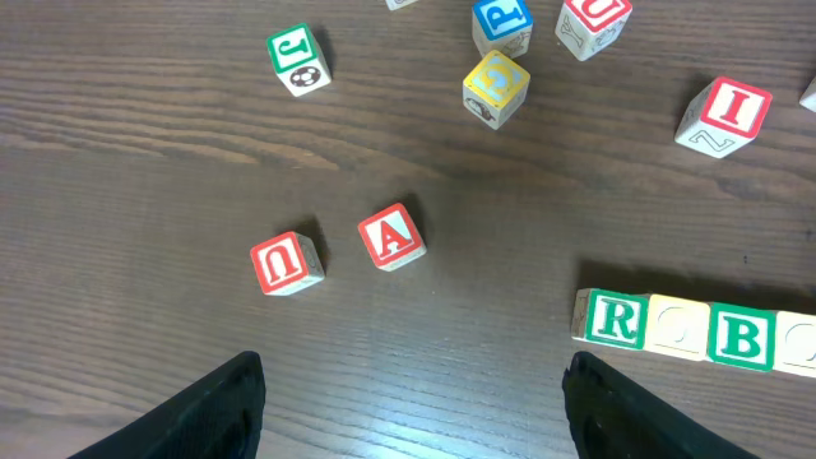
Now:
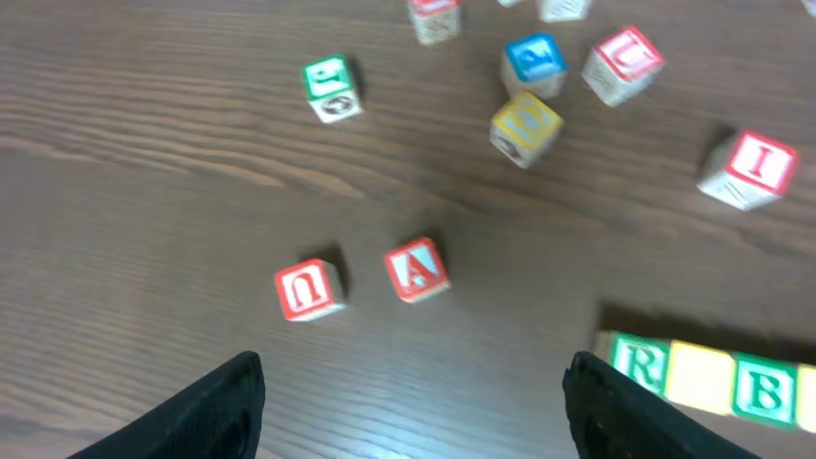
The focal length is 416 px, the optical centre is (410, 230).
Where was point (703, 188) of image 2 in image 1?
[679, 139]
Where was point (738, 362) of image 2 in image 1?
[716, 311]
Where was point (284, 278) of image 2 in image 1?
[260, 253]
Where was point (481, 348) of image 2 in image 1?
[460, 312]
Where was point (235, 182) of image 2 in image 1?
[208, 162]
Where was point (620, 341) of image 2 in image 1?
[598, 297]
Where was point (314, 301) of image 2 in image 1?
[289, 274]
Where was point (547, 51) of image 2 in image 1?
[515, 7]
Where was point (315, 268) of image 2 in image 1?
[289, 241]
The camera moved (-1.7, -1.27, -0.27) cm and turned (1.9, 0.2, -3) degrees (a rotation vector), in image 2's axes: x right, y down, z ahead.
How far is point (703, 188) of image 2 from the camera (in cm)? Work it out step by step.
Match in image 1: (679, 139)
Lens distortion: small
With the camera's turn undone = (679, 139) rotated by (-1.9, -0.2, 3) degrees = (679, 168)
Disparity in x = 679 - 703 = -24 px
Pixels from centre = 679 - 410 = 269 px
Depth = (focal length * move right - pixels from centre * move ahead) / disparity = (416 * (-1.7) - 269 * (-0.27)) / (-24) = (-707.2 - (-72.63)) / (-24) = -634.57 / (-24) = 26.4 cm
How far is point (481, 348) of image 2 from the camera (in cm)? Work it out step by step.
Match in image 1: (460, 312)
Lens distortion: small
With the camera's turn undone = (460, 312) rotated by (-1.9, -0.2, 3) degrees = (454, 329)
Disparity in x = 454 - 481 = -27 px
Pixels from centre = 454 - 410 = 44 px
Depth = (focal length * move right - pixels from centre * move ahead) / disparity = (416 * (-1.7) - 44 * (-0.27)) / (-27) = (-707.2 - (-11.88)) / (-27) = -695.32 / (-27) = 25.8 cm
